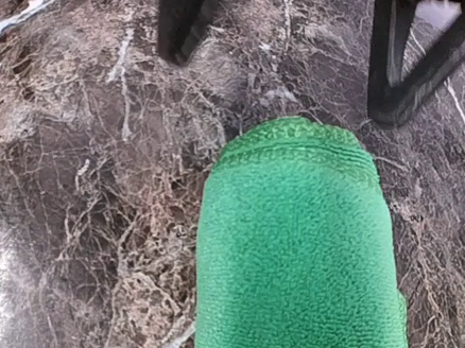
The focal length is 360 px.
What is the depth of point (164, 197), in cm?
14.5
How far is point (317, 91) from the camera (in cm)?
21.6
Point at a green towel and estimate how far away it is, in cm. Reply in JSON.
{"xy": [300, 328], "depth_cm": 8.3}
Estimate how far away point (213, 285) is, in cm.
9.3
